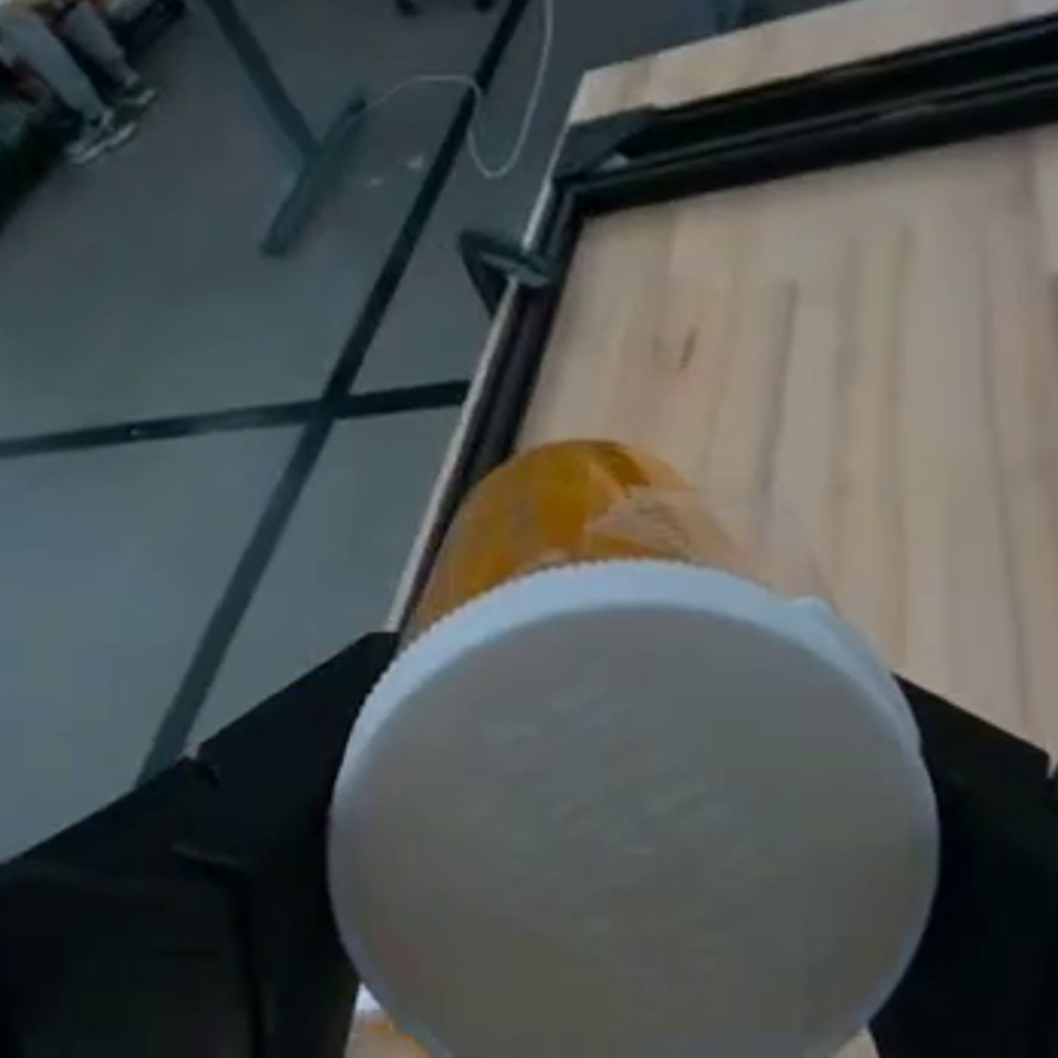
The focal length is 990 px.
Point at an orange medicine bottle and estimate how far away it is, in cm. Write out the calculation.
Pixel: (609, 722)
Edges: (348, 749), (919, 749)
Size in the image = 919 - 348 = 571 px
Real size ≈ 4.0 cm
Depth = focal length · real size / size in the image = 990 · 4.0 / 571 = 6.9 cm
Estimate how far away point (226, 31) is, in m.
2.70
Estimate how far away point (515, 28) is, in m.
3.01
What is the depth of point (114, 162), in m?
3.69
